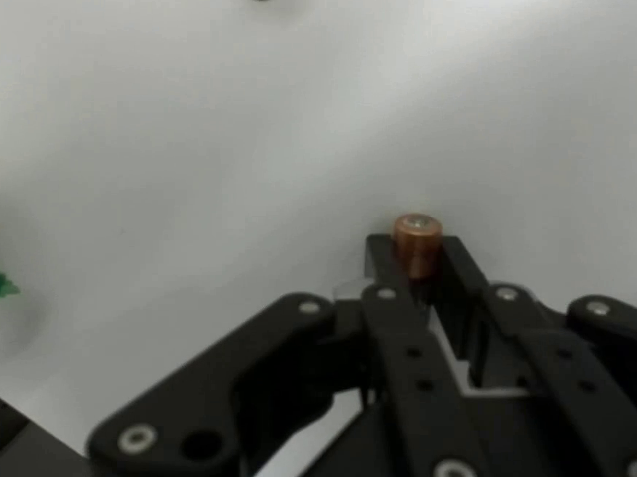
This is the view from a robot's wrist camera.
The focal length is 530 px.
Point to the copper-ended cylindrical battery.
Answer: (417, 247)
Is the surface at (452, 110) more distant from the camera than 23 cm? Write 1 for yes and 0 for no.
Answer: 0
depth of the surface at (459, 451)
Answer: 7.1 cm
